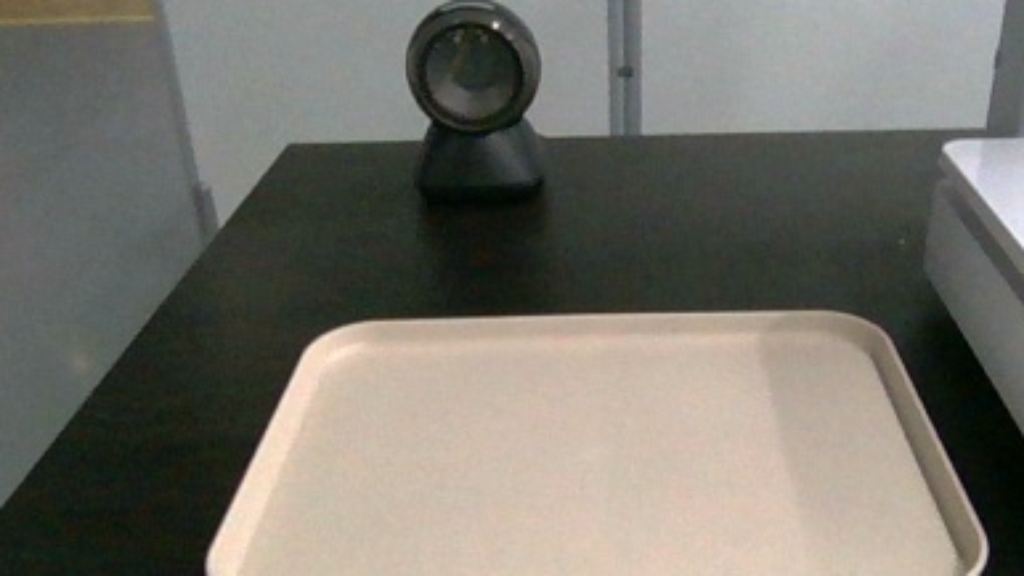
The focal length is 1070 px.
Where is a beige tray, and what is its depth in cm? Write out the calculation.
Position in the image: (683, 463)
Opposite edges: (248, 471), (943, 457)
Span in the image = √((943 - 248)² + (471 - 457)²) = 695 px
Real span ≈ 30.4 cm
Distance from the camera = focal length × real span / span in the image = 1070 × 30.4 / 695 = 46.8 cm
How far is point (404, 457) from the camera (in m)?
0.497
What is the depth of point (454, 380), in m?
0.553
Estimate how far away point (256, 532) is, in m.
0.450
